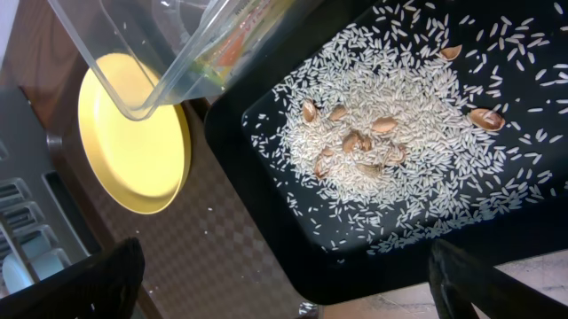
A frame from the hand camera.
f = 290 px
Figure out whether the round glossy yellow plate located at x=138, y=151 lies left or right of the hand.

Left.

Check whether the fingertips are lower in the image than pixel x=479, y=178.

Yes.

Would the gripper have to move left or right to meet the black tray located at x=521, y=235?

Right.

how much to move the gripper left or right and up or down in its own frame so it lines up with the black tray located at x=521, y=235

Right: 14.8 centimeters, down: 4.5 centimeters.

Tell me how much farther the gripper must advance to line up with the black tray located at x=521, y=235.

7.0 centimeters.

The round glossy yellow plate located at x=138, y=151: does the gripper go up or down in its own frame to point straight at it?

Down.

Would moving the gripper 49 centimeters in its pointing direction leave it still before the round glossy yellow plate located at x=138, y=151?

No.

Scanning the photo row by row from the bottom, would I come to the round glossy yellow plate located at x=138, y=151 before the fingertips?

No.

